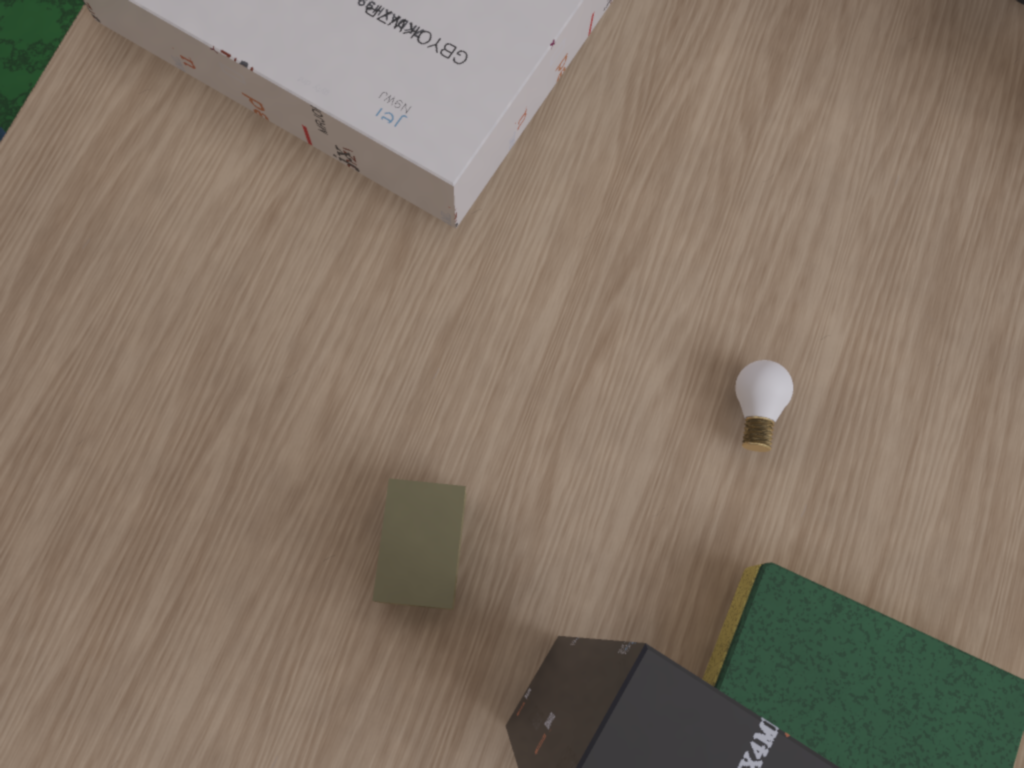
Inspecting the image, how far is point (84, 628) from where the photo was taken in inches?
13.47

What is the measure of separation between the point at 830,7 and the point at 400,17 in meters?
0.213

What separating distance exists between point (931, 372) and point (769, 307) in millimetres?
75

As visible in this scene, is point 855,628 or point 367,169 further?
point 367,169

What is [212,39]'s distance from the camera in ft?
1.205

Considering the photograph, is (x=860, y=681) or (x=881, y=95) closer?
(x=860, y=681)

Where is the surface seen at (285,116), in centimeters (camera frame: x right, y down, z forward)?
(-9.9, -11.7, 38.8)

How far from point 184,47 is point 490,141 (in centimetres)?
14.1

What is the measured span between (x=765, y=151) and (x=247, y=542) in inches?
11.26

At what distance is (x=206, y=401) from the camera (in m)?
0.368

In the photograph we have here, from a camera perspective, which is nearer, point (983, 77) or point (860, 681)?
point (860, 681)

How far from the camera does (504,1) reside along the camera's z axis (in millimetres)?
378

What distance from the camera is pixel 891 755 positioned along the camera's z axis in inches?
12.43

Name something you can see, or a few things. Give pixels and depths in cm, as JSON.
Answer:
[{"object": "bulb", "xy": [762, 401], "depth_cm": 35.7}]

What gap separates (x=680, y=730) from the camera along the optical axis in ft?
0.538

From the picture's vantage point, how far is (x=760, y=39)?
1.396 ft

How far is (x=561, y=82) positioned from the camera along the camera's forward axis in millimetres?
415

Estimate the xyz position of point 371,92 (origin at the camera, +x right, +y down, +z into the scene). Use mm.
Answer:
(-58, -120, 364)
